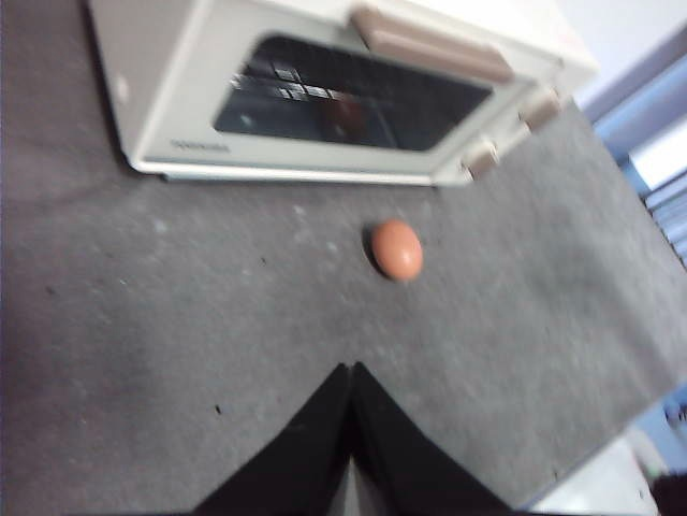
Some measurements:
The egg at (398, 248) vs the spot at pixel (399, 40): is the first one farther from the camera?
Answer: Yes
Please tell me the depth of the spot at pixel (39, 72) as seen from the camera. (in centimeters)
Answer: Approx. 35.9 centimeters
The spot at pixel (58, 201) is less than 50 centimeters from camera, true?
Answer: Yes
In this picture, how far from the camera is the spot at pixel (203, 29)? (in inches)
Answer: Approx. 9.8 inches
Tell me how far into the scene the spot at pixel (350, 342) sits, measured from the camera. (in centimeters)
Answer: Approx. 39.6 centimeters
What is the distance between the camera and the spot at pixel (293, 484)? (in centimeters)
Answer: Approx. 7.3 centimeters
